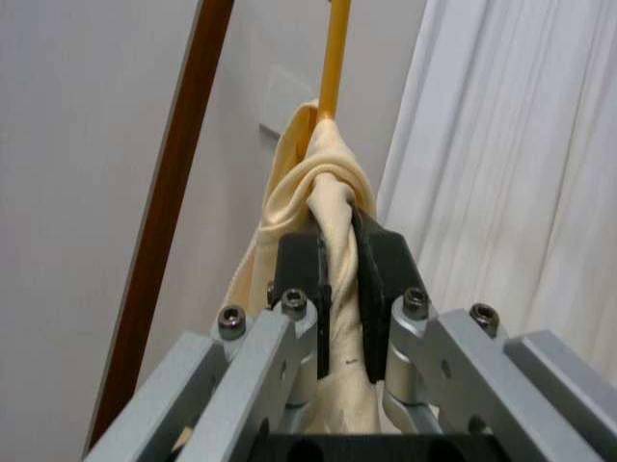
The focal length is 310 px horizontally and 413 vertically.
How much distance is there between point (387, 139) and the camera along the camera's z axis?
72.3 centimetres

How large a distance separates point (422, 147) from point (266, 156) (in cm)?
31.2

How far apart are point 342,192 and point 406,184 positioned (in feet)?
1.802

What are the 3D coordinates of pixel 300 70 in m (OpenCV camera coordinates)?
(-0.013, -0.247, 0.638)

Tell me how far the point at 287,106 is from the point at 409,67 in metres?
0.307

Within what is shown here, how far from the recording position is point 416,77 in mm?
680

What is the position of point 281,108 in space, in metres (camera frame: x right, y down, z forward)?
(-0.050, -0.187, 0.630)

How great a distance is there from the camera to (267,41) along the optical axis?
1.989 ft

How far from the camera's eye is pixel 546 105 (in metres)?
0.441

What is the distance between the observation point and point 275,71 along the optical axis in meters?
0.620

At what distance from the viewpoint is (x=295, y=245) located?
112mm

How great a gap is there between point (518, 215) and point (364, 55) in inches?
15.91

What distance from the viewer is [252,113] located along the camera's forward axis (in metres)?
0.615

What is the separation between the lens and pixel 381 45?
0.698m

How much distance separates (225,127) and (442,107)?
0.416 m

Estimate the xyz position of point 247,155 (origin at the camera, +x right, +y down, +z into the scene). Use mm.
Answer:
(-118, -115, 623)

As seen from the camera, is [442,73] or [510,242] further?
[442,73]

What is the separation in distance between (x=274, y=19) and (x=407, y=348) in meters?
0.621

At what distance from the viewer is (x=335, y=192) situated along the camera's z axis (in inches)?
5.02
